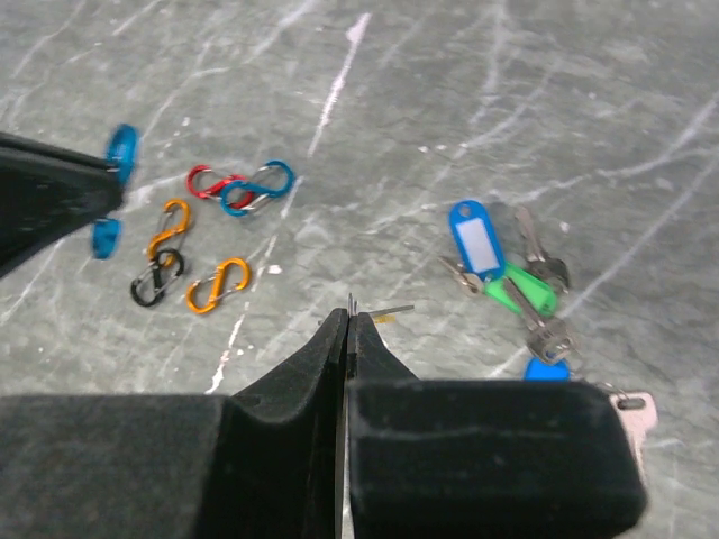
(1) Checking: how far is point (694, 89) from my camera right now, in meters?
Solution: ~0.232 m
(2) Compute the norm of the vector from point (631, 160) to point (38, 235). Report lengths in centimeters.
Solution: ~27.3 cm
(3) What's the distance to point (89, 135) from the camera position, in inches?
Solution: ~13.3 in
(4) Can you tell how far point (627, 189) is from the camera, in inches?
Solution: ~9.4 in
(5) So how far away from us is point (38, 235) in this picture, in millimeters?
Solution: ~143 mm
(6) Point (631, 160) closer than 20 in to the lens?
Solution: Yes
